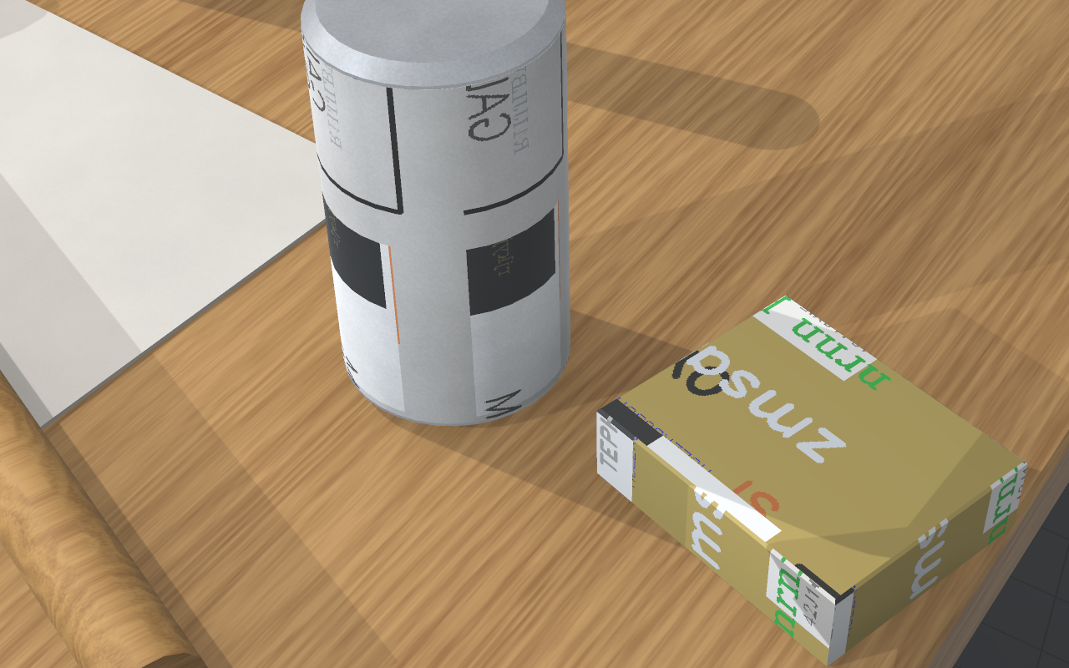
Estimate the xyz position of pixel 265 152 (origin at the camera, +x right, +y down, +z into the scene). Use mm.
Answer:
(-89, -60, 611)

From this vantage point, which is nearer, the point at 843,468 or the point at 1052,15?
the point at 843,468

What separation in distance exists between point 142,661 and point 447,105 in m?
0.148

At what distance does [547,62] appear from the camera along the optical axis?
1.470ft

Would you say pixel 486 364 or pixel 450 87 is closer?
pixel 450 87

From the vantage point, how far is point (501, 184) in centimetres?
45.9

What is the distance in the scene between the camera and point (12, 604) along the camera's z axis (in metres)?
0.472

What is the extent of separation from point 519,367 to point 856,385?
0.091 m

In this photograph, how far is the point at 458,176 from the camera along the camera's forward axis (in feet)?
1.484

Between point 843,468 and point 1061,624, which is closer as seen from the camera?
point 843,468

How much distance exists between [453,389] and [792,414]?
9.2 cm

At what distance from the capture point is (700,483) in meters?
0.463

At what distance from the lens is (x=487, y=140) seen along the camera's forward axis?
448mm

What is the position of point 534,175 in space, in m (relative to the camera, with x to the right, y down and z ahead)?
(0.000, -0.040, 0.465)

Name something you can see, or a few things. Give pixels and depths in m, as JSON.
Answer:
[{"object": "can", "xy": [445, 199], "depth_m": 0.456}]

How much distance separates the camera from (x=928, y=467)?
46.6cm

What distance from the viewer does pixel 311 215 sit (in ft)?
1.920

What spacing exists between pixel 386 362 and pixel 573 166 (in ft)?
0.431
